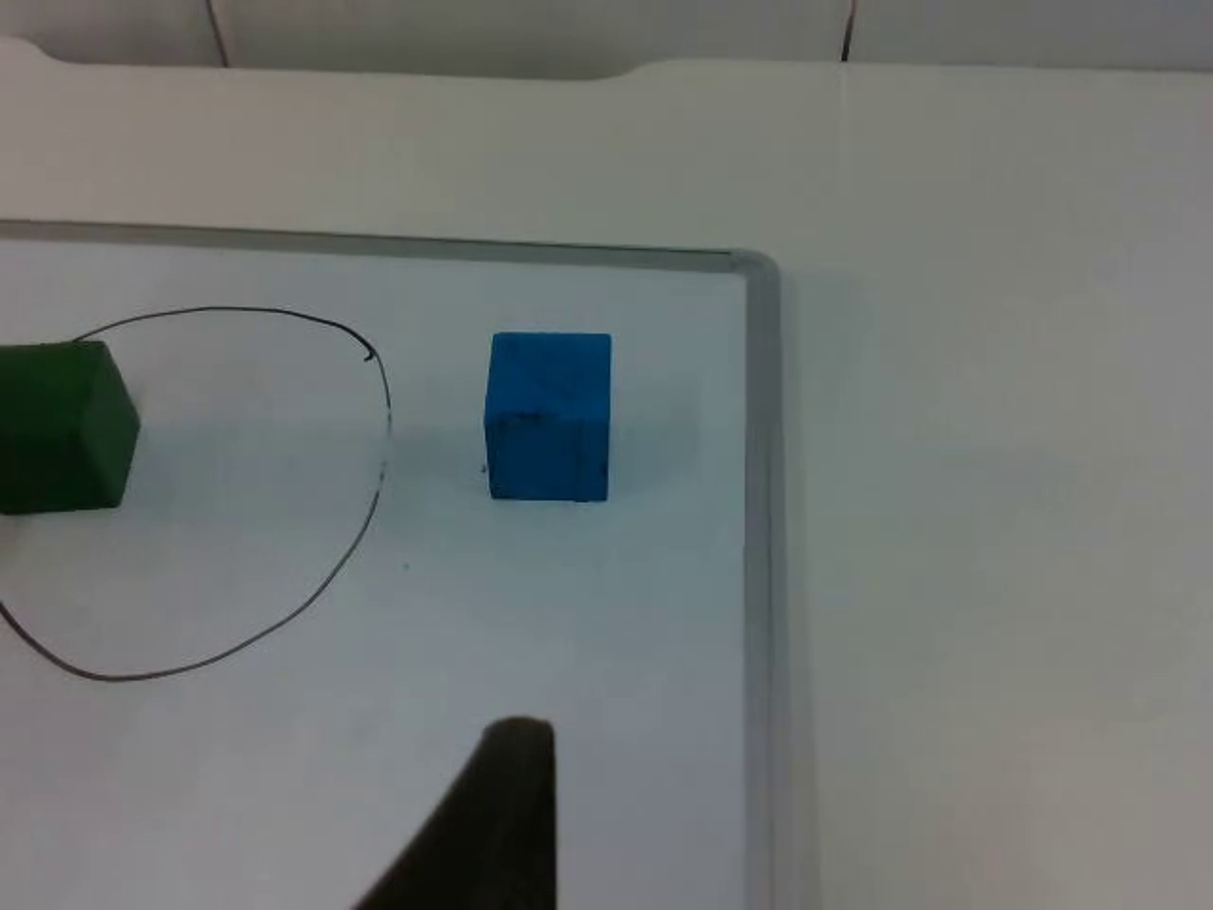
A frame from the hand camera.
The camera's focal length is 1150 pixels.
The blue cube at pixel (550, 416) is approximately 1.9 inches in width.
The estimated length of the blue cube at pixel (550, 416) is 2.6 inches.
Along the camera's viewing axis, the blue cube at pixel (550, 416) is 17.2 inches out.
